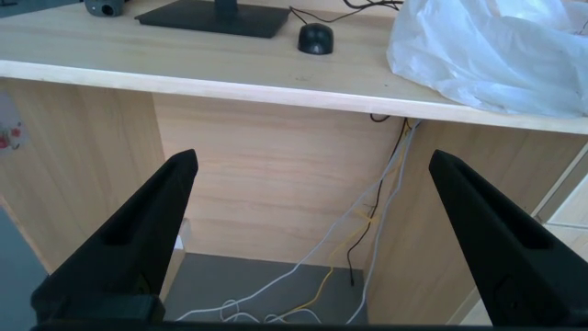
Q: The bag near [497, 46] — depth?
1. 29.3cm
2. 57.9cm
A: 1
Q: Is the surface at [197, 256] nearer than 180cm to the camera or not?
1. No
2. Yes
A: 2
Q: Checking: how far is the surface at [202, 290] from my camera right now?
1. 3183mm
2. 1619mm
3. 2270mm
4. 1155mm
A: 4
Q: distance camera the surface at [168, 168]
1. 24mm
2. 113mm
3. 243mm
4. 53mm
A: 2
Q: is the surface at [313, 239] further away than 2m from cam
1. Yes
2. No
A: 2
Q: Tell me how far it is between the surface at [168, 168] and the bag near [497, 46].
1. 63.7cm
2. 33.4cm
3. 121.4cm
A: 2
